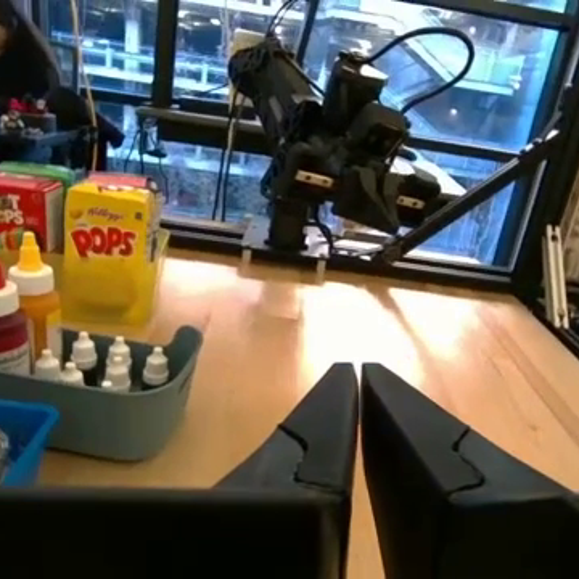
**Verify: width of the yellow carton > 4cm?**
yes

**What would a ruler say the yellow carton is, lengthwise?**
13.2cm

